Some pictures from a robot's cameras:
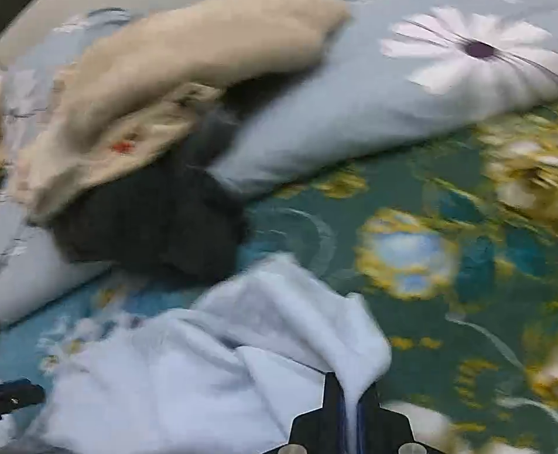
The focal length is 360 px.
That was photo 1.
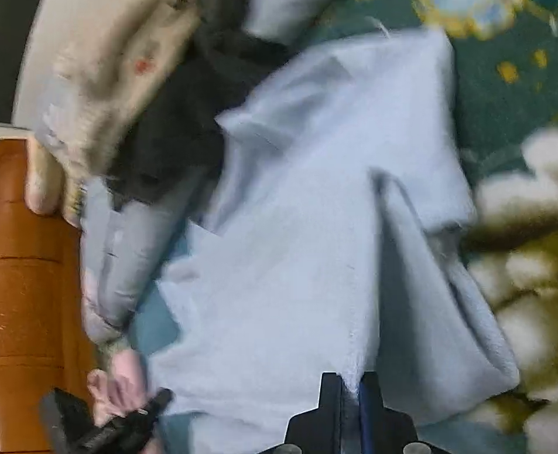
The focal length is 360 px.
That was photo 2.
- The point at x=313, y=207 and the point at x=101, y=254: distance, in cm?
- ~57.1 centimeters
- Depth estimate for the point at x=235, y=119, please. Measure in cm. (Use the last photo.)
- Looks like 25.7 centimeters.
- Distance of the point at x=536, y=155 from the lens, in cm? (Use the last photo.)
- It's about 12.8 centimeters away.
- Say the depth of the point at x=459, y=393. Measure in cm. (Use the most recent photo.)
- The camera is 12.9 centimeters from the point at x=459, y=393.
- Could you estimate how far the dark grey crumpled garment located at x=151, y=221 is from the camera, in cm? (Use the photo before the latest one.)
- Its depth is about 31.7 centimeters.
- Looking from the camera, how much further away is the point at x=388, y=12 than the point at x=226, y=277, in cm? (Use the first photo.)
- It's 10.9 centimeters farther away.
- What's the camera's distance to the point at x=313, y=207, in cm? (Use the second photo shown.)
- Roughly 21.8 centimeters from the viewpoint.
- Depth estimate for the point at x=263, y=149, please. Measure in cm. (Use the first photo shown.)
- Somewhere near 34.5 centimeters.
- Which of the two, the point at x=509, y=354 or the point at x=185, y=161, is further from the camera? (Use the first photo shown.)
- The point at x=185, y=161, by depth.
